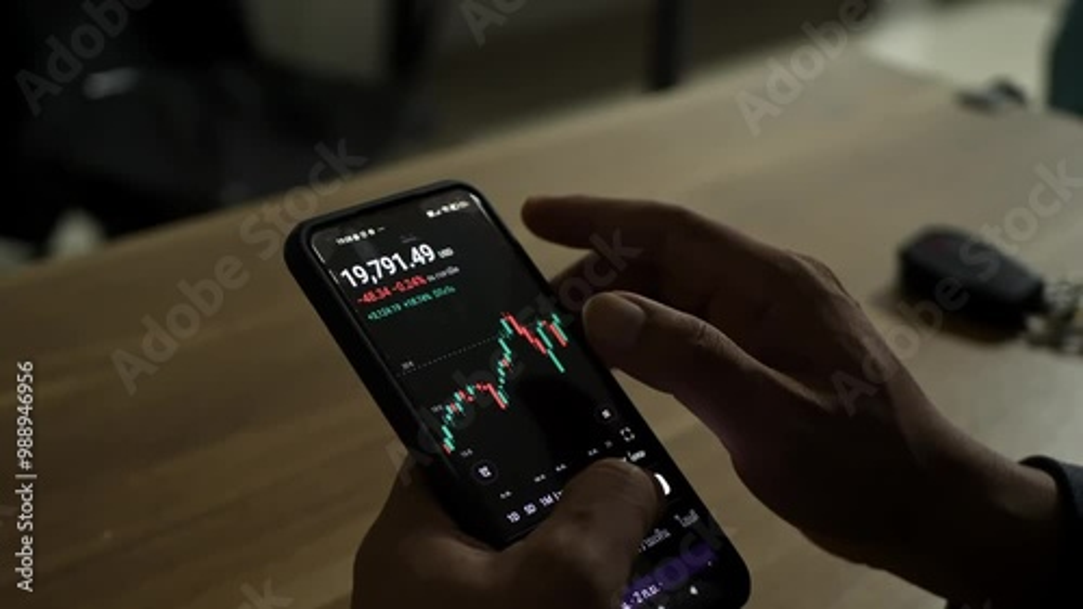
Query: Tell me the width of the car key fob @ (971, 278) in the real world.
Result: 3.3 cm
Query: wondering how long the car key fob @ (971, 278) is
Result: 7.0 cm
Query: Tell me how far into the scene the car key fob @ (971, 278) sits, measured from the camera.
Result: 87.9 cm
